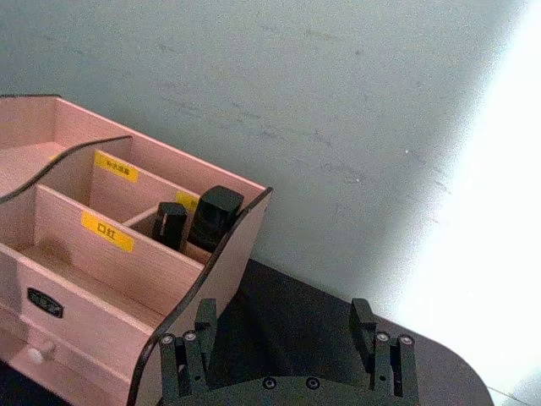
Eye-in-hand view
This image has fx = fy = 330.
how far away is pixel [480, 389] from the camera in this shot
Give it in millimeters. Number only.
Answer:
370
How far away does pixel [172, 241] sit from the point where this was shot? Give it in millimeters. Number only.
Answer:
274
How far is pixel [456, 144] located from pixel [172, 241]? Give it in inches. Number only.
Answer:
12.3
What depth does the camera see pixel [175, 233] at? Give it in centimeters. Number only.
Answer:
27.2
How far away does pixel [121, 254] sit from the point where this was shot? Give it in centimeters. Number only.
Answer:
26.1
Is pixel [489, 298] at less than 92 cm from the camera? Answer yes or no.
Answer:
Yes.
